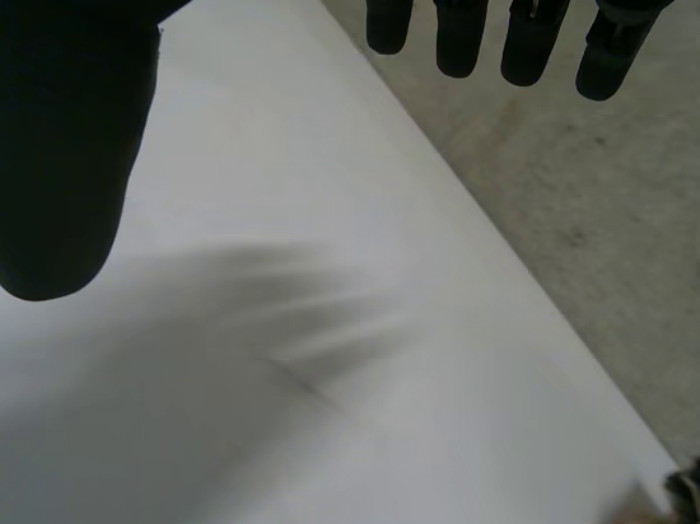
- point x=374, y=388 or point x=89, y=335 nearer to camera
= point x=89, y=335
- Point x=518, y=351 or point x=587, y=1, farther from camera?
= point x=587, y=1
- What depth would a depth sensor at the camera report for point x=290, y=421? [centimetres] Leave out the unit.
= 20.8
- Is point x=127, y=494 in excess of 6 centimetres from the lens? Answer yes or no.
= yes
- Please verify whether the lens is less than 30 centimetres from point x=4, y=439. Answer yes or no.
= yes
